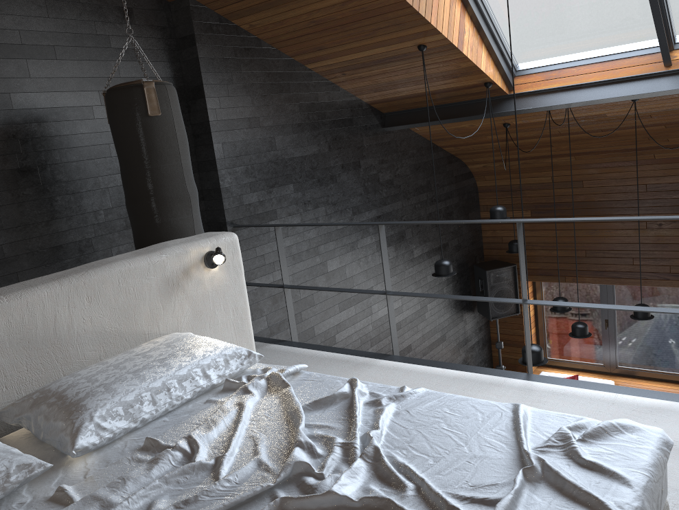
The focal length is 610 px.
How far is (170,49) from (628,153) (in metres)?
5.16

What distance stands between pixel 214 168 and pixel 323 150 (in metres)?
1.33

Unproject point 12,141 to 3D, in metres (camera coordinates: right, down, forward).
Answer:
(-1.95, -0.68, 3.62)

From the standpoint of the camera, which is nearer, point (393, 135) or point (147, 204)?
point (147, 204)

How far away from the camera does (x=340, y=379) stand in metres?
2.25

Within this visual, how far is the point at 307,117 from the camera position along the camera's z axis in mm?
5507

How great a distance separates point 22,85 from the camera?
367 cm

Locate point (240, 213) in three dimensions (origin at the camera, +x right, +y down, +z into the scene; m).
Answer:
(-0.79, -0.33, 4.87)

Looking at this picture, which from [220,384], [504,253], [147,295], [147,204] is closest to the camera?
[220,384]

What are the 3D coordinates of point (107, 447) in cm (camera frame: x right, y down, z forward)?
(-75, 62, 195)

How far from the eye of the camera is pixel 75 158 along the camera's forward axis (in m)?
3.95

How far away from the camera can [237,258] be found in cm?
303

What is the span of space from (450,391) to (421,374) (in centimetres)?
31

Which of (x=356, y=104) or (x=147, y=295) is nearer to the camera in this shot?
(x=147, y=295)

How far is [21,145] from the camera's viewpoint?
3.66 m

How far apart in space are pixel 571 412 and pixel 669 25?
11.0ft

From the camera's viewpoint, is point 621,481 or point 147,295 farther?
point 147,295

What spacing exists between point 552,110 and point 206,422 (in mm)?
5094

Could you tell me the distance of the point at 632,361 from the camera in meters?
8.20

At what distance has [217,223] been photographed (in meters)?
4.82

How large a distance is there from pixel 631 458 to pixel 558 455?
0.56 ft

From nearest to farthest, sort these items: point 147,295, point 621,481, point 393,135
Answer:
1. point 621,481
2. point 147,295
3. point 393,135

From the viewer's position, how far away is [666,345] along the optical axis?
7892 mm
